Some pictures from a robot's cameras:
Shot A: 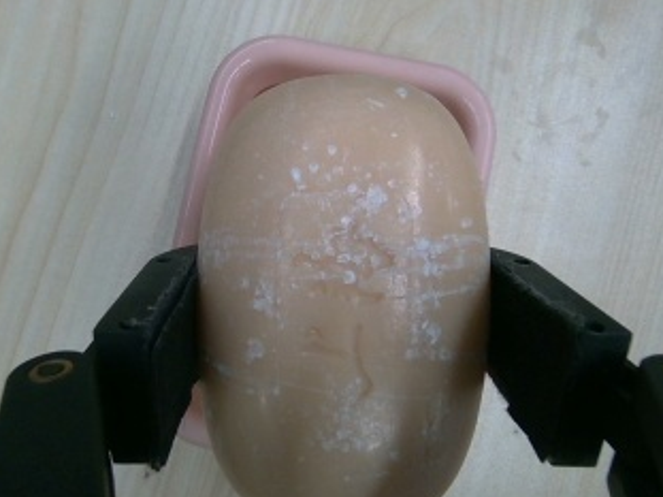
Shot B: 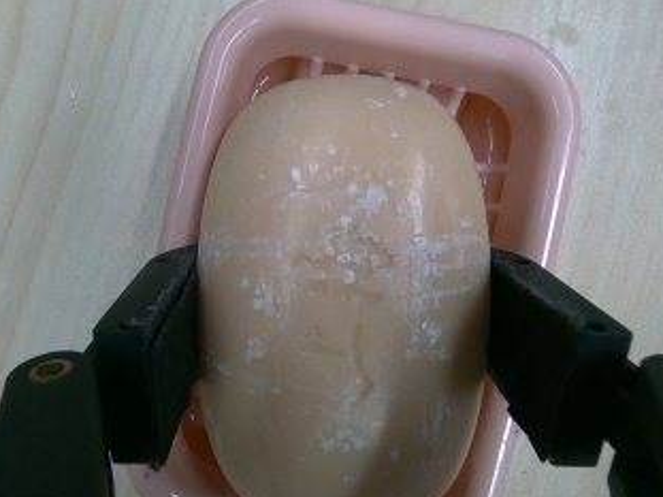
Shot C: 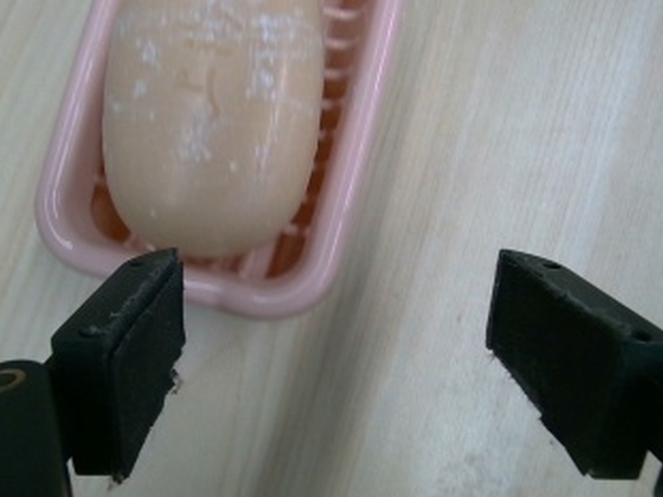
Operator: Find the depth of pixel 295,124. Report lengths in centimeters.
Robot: 11.5
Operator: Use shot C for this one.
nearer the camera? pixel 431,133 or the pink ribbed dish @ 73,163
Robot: pink ribbed dish @ 73,163
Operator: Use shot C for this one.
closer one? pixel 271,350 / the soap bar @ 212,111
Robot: soap bar @ 212,111
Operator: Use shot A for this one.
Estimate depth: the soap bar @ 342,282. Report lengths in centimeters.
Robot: 7.4
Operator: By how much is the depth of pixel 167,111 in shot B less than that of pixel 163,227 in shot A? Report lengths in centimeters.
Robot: 3.4
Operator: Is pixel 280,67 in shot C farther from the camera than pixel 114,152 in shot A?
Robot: No
